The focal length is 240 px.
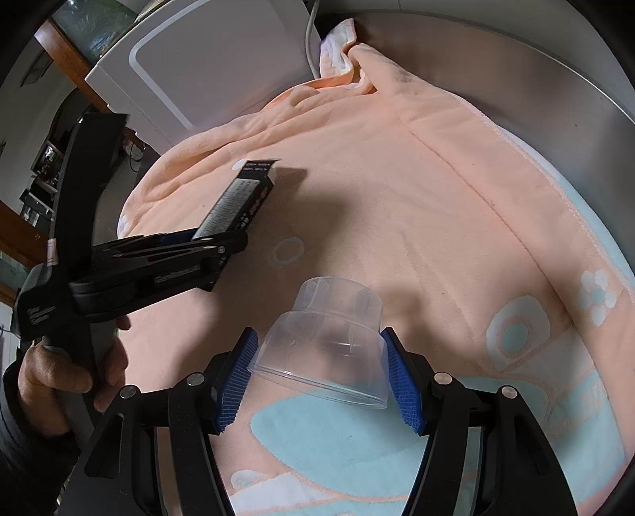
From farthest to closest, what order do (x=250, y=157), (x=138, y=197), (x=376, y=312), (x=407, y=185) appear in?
(x=138, y=197)
(x=250, y=157)
(x=407, y=185)
(x=376, y=312)

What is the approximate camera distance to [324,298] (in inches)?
4.10

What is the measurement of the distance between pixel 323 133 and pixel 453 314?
0.740 feet

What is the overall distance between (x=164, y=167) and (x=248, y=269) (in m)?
0.238

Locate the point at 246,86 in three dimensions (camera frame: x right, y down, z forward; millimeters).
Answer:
(-99, -258, 261)

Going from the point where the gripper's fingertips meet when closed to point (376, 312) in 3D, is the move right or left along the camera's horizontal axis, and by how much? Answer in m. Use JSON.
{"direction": "right", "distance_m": 0.027}

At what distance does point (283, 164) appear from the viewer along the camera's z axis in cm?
24.4

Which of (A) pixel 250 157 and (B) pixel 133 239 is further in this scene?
(A) pixel 250 157

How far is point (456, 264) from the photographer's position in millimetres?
147

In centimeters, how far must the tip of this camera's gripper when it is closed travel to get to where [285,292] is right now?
6.2

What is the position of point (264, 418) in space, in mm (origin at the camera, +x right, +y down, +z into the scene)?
(-37, 104, 147)

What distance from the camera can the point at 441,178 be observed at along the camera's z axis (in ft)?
0.575

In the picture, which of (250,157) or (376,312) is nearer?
(376,312)

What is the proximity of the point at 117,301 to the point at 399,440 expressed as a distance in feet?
0.559

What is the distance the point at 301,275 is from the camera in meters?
0.184

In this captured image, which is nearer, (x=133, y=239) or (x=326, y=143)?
(x=133, y=239)

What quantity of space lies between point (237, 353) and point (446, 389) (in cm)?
8.1

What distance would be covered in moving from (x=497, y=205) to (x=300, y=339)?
16.9 cm

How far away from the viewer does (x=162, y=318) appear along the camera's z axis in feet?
0.721

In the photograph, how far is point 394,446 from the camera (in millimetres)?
115

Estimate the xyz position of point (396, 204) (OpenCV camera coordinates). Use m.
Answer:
(0.062, -0.052, 0.180)

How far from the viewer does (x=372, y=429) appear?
124 millimetres

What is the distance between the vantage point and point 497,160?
0.143m

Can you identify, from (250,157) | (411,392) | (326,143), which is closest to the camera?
(411,392)

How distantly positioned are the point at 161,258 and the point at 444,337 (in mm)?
166

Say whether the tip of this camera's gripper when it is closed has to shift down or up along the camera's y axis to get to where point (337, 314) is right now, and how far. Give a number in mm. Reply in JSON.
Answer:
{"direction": "up", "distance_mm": 18}

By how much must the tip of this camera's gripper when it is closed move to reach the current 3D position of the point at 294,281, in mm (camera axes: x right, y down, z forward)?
(-18, -28, 54)
